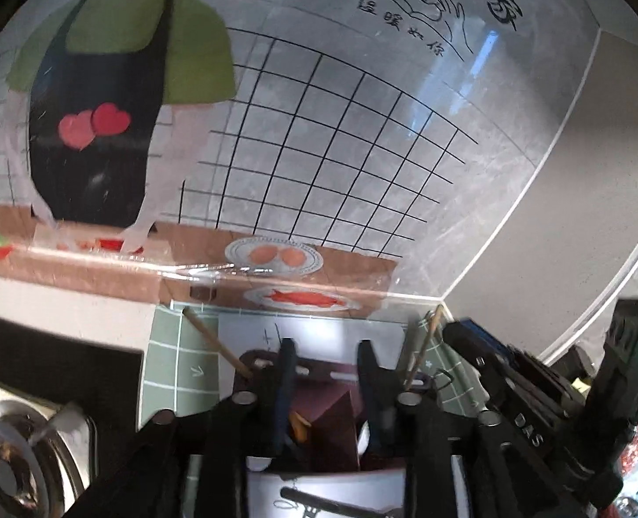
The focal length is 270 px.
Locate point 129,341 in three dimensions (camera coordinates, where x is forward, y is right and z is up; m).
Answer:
(0.242, -0.216, -0.089)

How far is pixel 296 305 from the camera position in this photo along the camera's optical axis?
0.356m

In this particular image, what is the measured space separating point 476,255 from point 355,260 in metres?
0.222

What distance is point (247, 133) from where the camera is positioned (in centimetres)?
21.0

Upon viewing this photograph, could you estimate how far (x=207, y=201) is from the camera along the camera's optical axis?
0.244 meters

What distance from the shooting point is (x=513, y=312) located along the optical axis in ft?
1.041

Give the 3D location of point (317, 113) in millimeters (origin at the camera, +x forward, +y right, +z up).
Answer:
(212, -2, 127)

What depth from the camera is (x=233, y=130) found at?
0.675 ft

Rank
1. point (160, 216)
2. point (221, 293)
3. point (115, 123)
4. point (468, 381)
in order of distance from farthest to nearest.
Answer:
1. point (468, 381)
2. point (221, 293)
3. point (160, 216)
4. point (115, 123)

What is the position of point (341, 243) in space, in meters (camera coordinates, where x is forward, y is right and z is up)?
(0.319, 0.027, 0.018)

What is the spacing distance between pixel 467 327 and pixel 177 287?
0.984 feet

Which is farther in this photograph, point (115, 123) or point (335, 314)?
point (335, 314)

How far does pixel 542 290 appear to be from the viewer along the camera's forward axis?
10.95 inches

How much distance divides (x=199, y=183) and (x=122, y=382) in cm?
21.7

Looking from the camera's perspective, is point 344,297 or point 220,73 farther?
point 344,297

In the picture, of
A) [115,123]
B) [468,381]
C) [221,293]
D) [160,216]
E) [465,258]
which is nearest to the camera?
[115,123]

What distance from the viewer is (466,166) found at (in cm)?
27.8

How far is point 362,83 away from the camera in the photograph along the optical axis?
19.8 cm

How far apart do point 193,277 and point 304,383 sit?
0.598ft

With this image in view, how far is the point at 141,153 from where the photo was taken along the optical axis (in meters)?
0.192

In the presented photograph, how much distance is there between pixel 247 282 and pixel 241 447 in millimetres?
271

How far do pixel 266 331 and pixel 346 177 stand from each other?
0.211 meters

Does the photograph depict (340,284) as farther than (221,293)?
Yes
